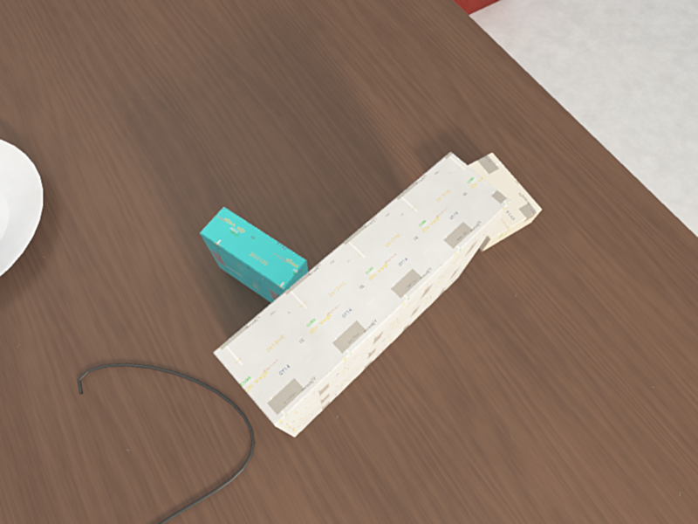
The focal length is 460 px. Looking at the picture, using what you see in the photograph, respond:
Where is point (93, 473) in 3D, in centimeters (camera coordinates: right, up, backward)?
(-21.3, -17.7, -38.1)

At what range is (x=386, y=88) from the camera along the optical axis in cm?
55.7

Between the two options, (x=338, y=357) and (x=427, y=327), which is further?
(x=427, y=327)

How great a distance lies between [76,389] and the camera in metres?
0.407

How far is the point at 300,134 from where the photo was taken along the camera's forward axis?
0.526 m

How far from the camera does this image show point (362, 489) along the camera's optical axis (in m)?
0.384

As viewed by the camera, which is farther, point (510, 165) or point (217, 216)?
point (510, 165)

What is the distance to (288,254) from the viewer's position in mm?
381

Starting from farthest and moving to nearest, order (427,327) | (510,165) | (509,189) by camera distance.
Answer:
1. (510,165)
2. (509,189)
3. (427,327)

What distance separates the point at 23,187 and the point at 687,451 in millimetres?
683

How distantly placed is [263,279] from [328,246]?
10.7 cm

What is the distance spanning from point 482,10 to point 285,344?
2.139 meters

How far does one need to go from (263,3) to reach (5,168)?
372mm

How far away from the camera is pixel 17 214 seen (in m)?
0.464

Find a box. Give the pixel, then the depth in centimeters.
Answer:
[362,295], 29.1 centimeters

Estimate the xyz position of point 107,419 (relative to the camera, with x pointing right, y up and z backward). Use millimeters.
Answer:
(-210, -137, -398)

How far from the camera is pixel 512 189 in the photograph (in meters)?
0.471

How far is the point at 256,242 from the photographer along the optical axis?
15.13 inches
